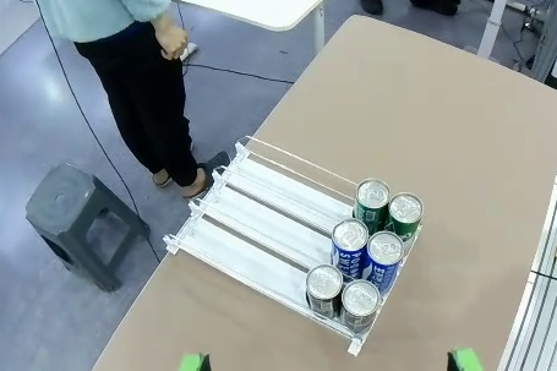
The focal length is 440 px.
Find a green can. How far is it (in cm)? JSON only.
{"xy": [371, 209], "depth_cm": 63.6}
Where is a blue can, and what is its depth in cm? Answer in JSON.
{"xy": [349, 234], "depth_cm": 61.4}
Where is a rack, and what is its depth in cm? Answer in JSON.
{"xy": [268, 216], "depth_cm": 78.0}
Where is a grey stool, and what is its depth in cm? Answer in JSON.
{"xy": [69, 200], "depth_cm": 135.0}
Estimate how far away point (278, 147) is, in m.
0.855
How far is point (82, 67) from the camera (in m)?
2.268
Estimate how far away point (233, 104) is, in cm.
211.8
